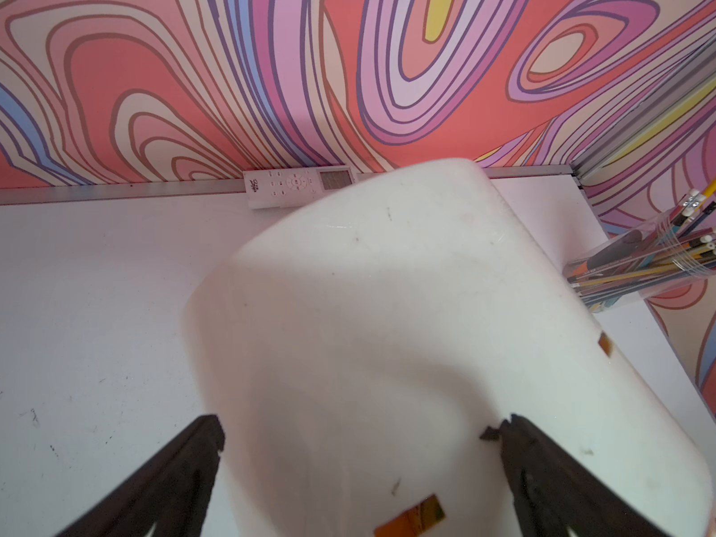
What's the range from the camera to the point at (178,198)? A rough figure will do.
Approx. 37 cm.

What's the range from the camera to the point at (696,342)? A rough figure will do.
Approx. 50 cm.

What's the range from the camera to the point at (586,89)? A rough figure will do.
Approx. 45 cm.

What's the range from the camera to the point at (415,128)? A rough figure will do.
Approx. 43 cm.

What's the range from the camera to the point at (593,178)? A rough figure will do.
Approx. 62 cm.

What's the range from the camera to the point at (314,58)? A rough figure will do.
Approx. 31 cm.

